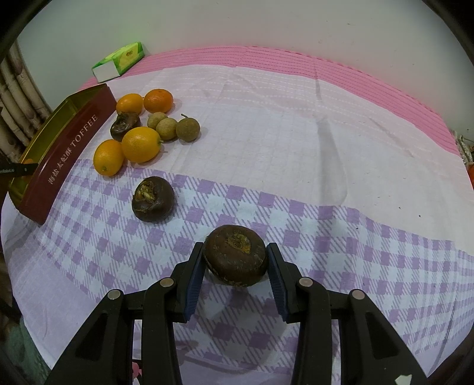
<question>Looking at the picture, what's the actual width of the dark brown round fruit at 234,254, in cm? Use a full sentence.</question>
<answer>The real width of the dark brown round fruit at 234,254 is roughly 3.5 cm.</answer>
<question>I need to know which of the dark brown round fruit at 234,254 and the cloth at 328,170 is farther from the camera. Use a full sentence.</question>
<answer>Between the dark brown round fruit at 234,254 and the cloth at 328,170, the greater distance from the camera belongs to the cloth.</answer>
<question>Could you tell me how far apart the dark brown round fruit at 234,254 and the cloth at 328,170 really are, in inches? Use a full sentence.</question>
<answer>Measured in 3D, the distance from the dark brown round fruit at 234,254 to the cloth at 328,170 is 5.0 in.</answer>
